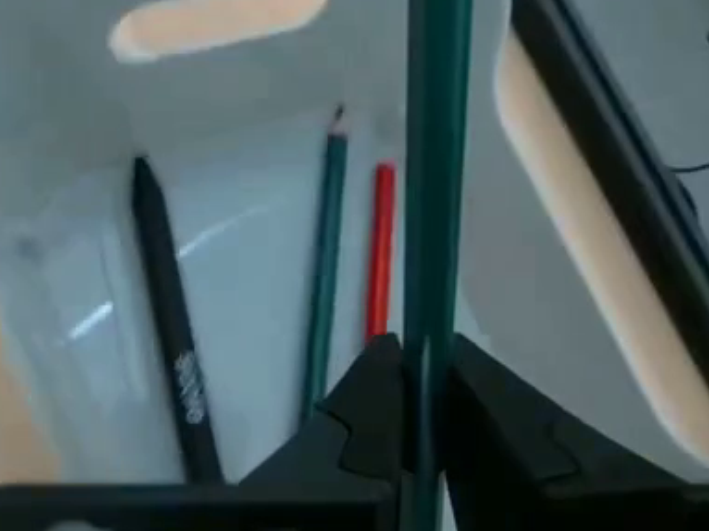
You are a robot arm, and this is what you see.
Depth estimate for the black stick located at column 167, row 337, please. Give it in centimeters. Close to 17.0 centimeters.
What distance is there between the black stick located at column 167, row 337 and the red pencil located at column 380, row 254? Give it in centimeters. ~7.3 centimeters
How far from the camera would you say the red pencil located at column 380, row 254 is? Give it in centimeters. The red pencil located at column 380, row 254 sits about 20.2 centimeters away.
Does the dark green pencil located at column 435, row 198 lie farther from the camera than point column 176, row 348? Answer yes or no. No
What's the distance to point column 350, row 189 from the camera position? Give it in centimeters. 21.0 centimeters.
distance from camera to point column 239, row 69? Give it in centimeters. About 17.0 centimeters from the camera.
